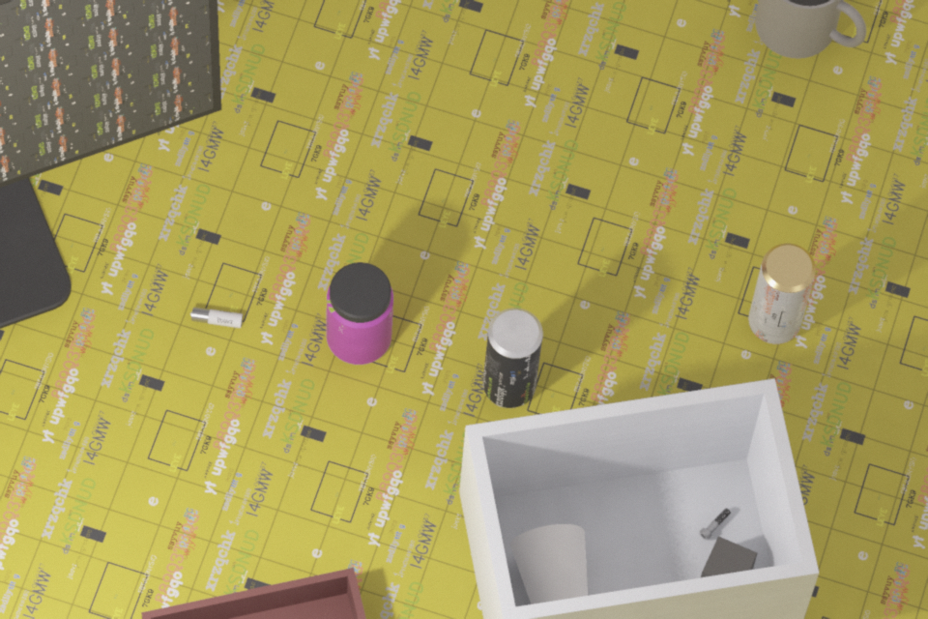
- how far is it the bolt at pixel 714,524 to the mug at pixel 804,25
I need it in m.
= 0.54
- What's the camera's distance to the bolt at pixel 714,524, in m?
= 4.03
- I'm wondering how far the can at pixel 781,293 is from the spot at pixel 592,191. I need it in m.
= 0.27
- How distant is the spot at pixel 626,528 from the spot at pixel 609,160, in m?
= 0.40
- Checking: how far is the spot at pixel 762,44 from my camera right now, in m?
= 4.27
- What distance separates the can at pixel 781,293 from the camera, in m?
= 4.01
- So how far away from us is the mug at pixel 804,25 in this picture, in m?
= 4.20
